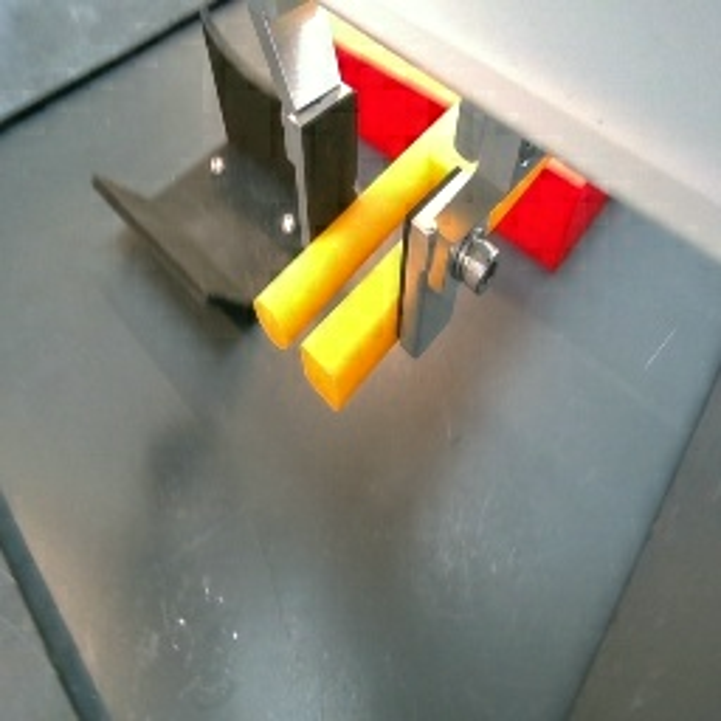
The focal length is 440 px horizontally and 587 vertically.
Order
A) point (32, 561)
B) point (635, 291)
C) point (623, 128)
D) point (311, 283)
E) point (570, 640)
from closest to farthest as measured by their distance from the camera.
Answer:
1. point (623, 128)
2. point (311, 283)
3. point (570, 640)
4. point (32, 561)
5. point (635, 291)

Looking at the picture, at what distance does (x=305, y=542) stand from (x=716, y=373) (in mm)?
223

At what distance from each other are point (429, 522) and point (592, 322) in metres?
0.133

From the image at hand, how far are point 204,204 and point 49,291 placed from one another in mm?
107

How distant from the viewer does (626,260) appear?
26.9cm

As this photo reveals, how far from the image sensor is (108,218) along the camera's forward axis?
313 millimetres

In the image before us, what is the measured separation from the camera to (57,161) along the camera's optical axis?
0.348 m

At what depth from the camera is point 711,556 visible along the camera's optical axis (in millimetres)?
164

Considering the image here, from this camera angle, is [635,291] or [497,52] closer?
[497,52]

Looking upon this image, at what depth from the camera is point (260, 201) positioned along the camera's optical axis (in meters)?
0.301

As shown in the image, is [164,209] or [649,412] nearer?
[649,412]

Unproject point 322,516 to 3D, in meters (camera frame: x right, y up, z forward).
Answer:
(-0.014, -0.055, 0.205)

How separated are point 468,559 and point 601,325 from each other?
13.3cm

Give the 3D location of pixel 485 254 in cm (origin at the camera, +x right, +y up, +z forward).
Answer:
(3.2, 1.9, 10.5)

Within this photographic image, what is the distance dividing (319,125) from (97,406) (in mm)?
186

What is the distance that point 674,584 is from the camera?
165 millimetres

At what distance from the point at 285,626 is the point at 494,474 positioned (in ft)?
0.356

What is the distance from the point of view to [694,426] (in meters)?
0.216

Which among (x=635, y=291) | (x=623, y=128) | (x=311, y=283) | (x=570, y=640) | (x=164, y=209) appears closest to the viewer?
(x=623, y=128)

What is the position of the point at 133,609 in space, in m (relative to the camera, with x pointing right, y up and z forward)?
(-0.095, -0.082, 0.190)

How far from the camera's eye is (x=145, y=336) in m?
0.261

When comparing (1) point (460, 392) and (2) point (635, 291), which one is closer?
(1) point (460, 392)

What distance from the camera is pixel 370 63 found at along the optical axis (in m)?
0.297
